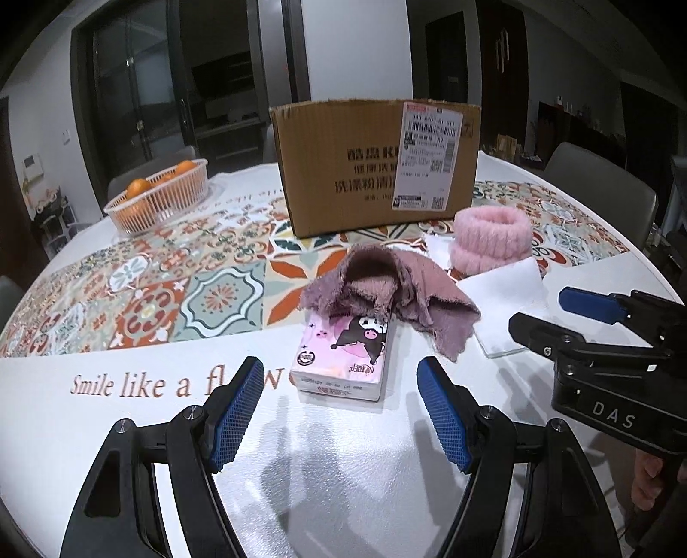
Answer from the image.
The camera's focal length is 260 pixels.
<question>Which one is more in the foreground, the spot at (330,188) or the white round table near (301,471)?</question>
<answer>the white round table near (301,471)</answer>
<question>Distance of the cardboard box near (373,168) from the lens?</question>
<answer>roughly 25.5 cm</answer>
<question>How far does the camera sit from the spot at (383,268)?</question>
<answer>roughly 17.3 cm</answer>
